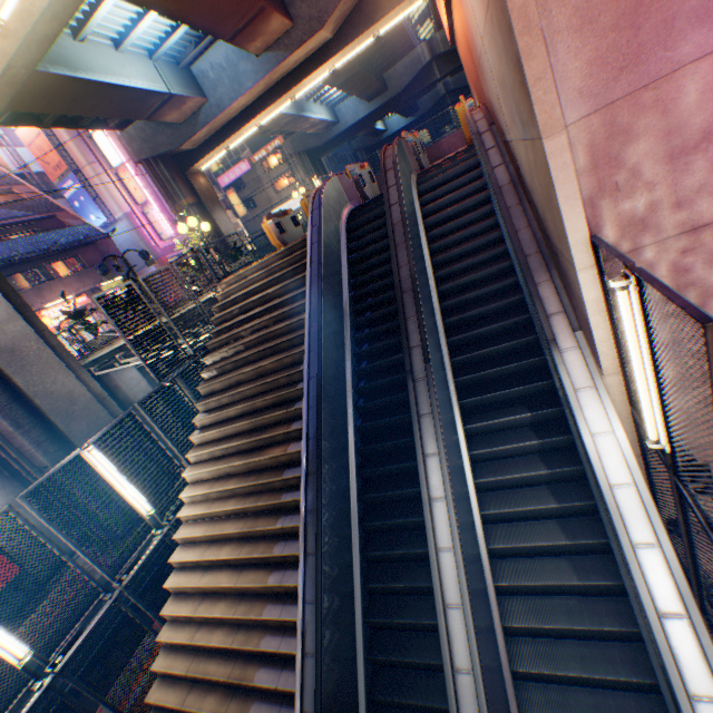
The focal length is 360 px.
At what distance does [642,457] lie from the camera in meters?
5.03

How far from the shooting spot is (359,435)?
6.82 m

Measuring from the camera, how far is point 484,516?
16.7 ft

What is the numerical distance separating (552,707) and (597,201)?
5.62 m

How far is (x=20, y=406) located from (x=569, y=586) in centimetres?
1563

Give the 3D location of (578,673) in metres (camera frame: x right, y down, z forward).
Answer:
(2.47, 3.53, 3.97)

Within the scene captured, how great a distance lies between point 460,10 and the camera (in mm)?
7137

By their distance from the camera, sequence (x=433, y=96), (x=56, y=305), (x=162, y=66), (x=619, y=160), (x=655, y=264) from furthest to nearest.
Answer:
(x=433, y=96), (x=56, y=305), (x=162, y=66), (x=655, y=264), (x=619, y=160)

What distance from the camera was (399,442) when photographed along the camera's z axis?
6.23 metres

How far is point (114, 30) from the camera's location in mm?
12961

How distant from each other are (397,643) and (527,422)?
145 inches

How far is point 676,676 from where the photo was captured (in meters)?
2.97

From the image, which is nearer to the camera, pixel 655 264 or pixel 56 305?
pixel 655 264

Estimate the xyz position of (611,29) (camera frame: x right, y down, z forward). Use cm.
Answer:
(225, -289, 315)

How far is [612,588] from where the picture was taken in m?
4.14

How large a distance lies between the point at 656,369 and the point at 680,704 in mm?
2731

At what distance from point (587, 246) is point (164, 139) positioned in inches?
881

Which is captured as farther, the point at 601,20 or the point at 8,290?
the point at 8,290

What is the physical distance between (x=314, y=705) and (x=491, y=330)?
575cm

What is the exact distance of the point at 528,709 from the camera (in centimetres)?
409

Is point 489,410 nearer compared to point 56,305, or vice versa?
point 489,410

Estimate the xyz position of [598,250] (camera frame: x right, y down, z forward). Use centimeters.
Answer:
(263, -115, 387)

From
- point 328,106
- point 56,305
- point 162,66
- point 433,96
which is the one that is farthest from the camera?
point 433,96
